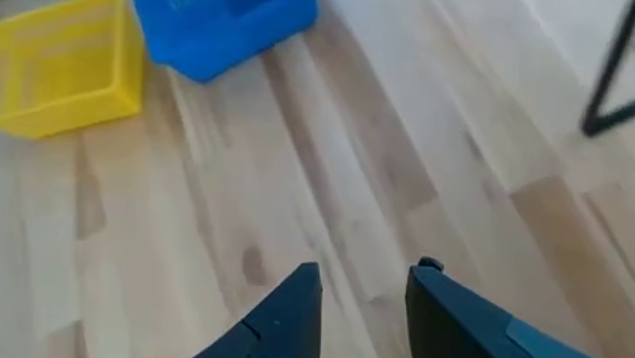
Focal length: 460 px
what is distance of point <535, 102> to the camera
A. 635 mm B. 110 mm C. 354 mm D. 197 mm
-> C. 354 mm
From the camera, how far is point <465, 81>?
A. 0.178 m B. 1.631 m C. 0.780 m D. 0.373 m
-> D. 0.373 m
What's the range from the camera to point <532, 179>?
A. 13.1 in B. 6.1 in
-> A. 13.1 in
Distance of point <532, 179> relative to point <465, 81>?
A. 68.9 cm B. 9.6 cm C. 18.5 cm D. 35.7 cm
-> B. 9.6 cm
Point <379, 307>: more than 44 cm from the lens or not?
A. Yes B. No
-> B. No
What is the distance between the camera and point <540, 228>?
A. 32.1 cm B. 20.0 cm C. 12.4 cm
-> A. 32.1 cm
